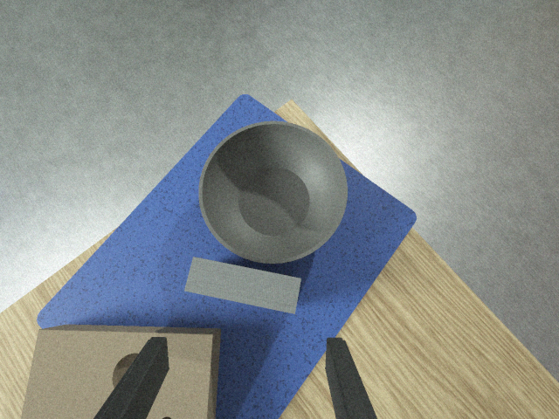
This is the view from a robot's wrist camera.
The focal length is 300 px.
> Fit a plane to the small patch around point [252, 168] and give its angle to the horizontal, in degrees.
32 deg
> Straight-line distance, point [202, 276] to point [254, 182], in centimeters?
14.6 cm
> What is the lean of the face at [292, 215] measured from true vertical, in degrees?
90 deg
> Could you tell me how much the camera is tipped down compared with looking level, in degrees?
76 deg
